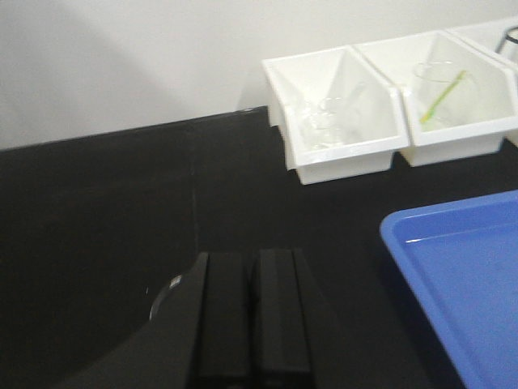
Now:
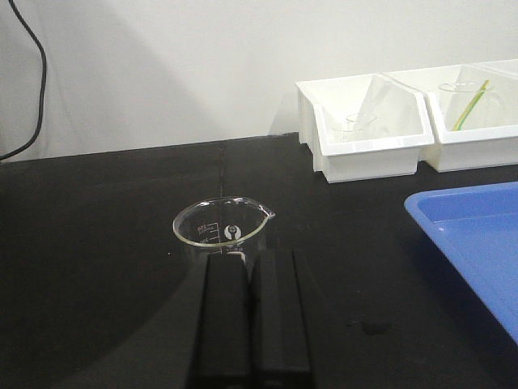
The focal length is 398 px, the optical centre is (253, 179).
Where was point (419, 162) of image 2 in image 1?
[393, 155]
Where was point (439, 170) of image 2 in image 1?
[412, 165]
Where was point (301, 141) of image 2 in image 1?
[271, 123]
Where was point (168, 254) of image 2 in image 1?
[147, 291]
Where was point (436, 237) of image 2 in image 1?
[411, 277]
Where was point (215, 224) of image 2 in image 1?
hidden
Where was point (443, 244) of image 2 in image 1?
[418, 286]
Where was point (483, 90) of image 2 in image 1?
[458, 79]
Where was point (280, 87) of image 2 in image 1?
[246, 60]
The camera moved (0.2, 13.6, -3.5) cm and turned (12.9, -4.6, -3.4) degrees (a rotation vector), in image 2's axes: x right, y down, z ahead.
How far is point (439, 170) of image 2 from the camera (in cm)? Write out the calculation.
Match in image 1: (412, 165)
Lens distortion: small
Without the rotation = (412, 165) rotated by (-12.9, 4.6, 3.4) degrees = (452, 268)
Disparity in y = 268 − 170 = 98 px
Pixels from centre = 268 − 179 = 89 px
Depth = (focal length × move down − pixels from centre × move ahead) ÷ disparity = (398 × 13.6 − 89 × (-3.5)) ÷ 98 = (5412.8 − (-311.5)) ÷ 98 = 5724.3 ÷ 98 = 58.4 cm
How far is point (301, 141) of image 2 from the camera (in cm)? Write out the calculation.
Match in image 1: (271, 123)
Lens distortion: small
Without the rotation = (271, 123) rotated by (-12.9, 4.6, 3.4) degrees = (304, 215)
Disparity in y = 215 − 141 = 74 px
Pixels from centre = 215 − 179 = 36 px
Depth = (focal length × move down − pixels from centre × move ahead) ÷ disparity = (398 × 13.6 − 36 × (-3.5)) ÷ 74 = (5412.8 − (-126)) ÷ 74 = 5538.8 ÷ 74 = 74.8 cm
